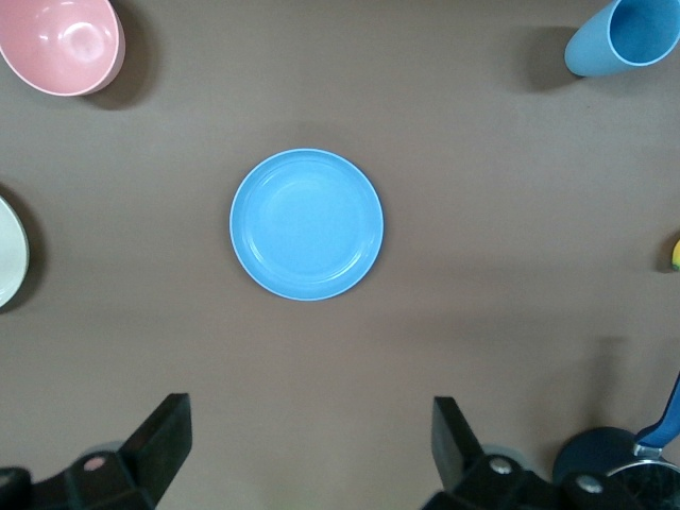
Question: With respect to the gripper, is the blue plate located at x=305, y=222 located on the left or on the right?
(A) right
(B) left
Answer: (B) left

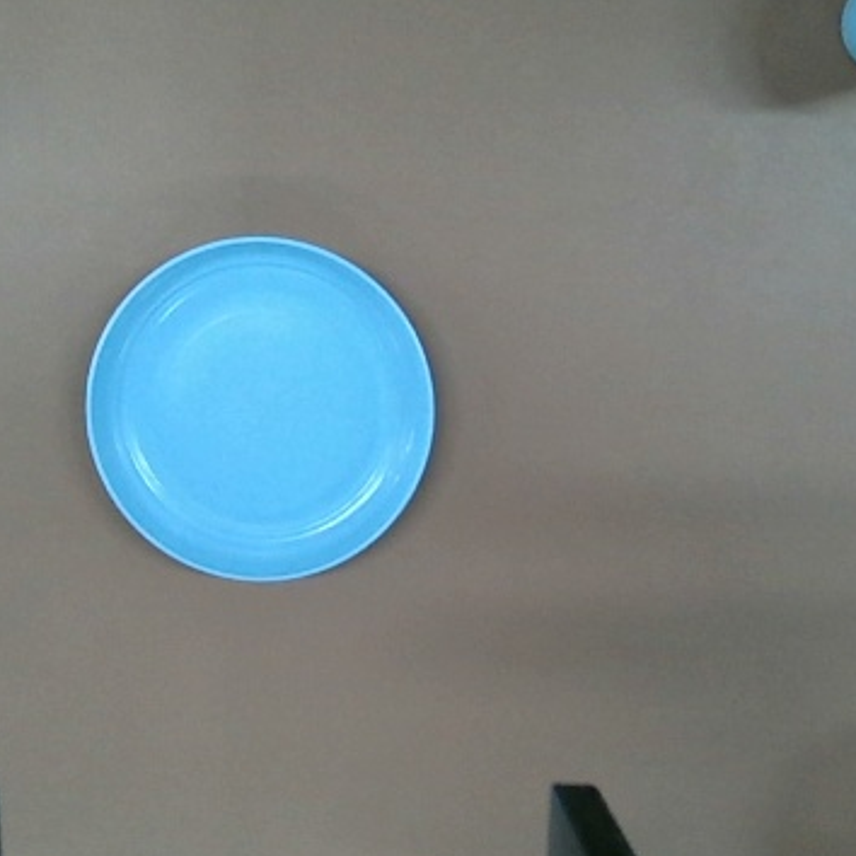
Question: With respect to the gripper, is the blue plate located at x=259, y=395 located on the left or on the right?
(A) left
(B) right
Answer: (A) left

